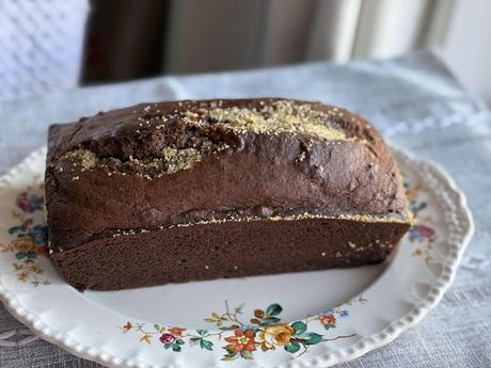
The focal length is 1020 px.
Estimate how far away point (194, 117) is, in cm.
64.6
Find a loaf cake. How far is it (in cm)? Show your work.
Pixel: (219, 191)
Opposite edges: (46, 201), (401, 185)
Span in pixels = sqrt((401 - 46)**2 + (201 - 185)**2) = 355 px
True span ~ 22.0 cm
Distance = focal length * true span / span in pixels = 1020 * 22.0 / 355 = 63.2 cm
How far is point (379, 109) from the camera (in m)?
0.861
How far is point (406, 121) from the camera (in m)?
0.847
